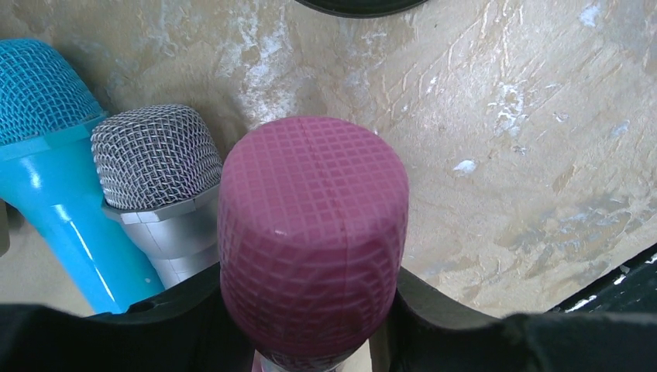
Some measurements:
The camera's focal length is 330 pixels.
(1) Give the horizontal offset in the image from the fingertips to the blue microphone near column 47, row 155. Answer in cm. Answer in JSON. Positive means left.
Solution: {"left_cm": 9}
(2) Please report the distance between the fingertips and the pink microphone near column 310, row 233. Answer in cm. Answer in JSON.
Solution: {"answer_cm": 8}
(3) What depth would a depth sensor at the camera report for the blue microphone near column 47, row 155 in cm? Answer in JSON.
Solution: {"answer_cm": 12}
